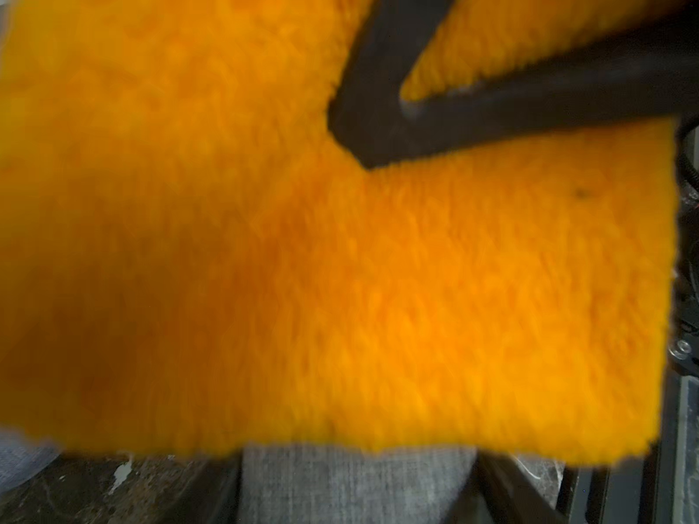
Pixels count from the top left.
Query: Let me know the depth of the surface at (675,487). Report lengths in centimeters.
Result: 18.2 cm.
Query: The surface at (574,474) — depth? Report lengths in centimeters.
Result: 18.3 cm.
Query: How far off is the surface at (473,215) from whoever took this picture? Report lengths in centimeters.
Result: 5.5 cm.
Query: Given the surface at (687,380) and the surface at (235,117), return the one closer to the camera.
Result: The surface at (235,117).
Query: please estimate depth for the surface at (380,268)
Report lengths in centimeters.
Result: 5.3 cm.
